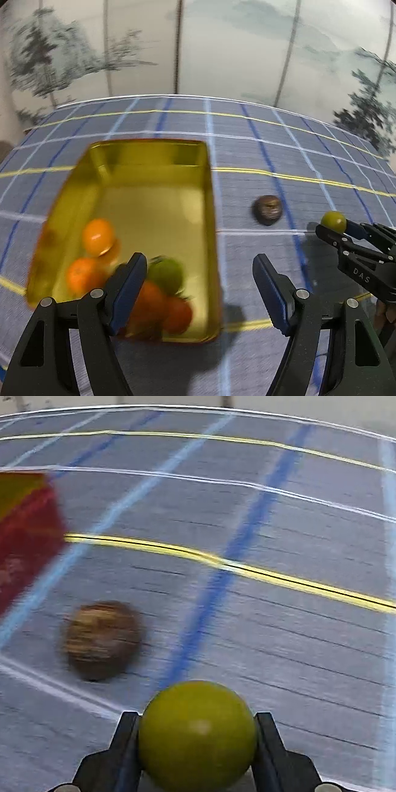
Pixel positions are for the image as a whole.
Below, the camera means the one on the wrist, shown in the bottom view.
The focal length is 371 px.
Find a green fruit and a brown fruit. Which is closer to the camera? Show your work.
Green fruit: pixel (197, 736), depth ≈ 9.5 cm
Brown fruit: pixel (101, 640), depth ≈ 15.6 cm
Compare the depths: 9.5 < 15.6
Answer: green fruit
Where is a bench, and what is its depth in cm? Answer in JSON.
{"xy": [378, 652], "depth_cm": 16.9}
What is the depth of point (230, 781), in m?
0.100
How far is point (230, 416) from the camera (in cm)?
43.2
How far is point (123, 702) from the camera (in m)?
0.159
